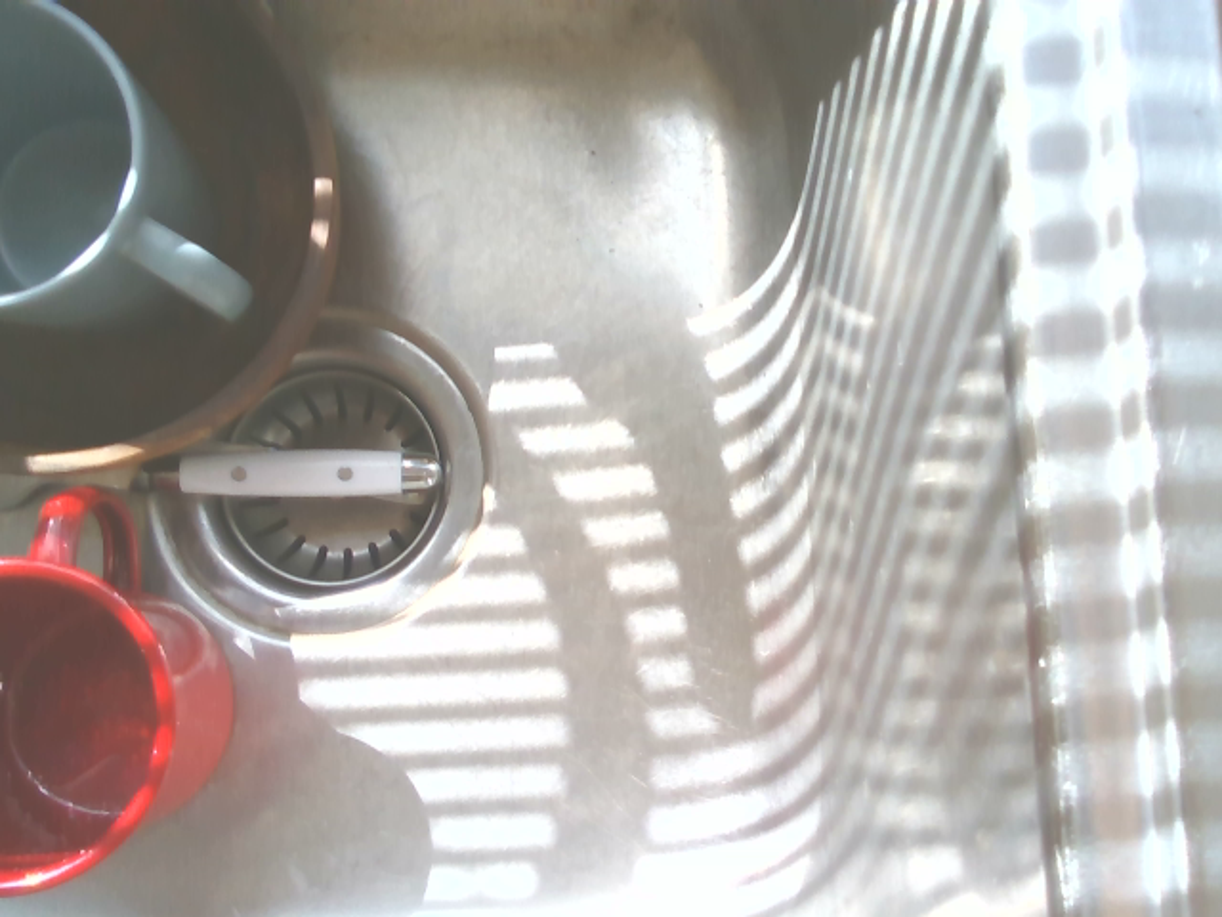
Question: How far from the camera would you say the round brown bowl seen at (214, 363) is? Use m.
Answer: 0.373 metres.

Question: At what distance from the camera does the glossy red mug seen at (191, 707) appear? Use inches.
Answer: 13.4 inches.

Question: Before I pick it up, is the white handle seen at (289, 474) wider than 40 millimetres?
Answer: No.

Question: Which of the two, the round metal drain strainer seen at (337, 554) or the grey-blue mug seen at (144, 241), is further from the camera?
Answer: The round metal drain strainer.

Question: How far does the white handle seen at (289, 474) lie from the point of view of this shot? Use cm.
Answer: 39.4 centimetres.

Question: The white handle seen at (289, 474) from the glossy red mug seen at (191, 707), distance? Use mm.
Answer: 88 millimetres.

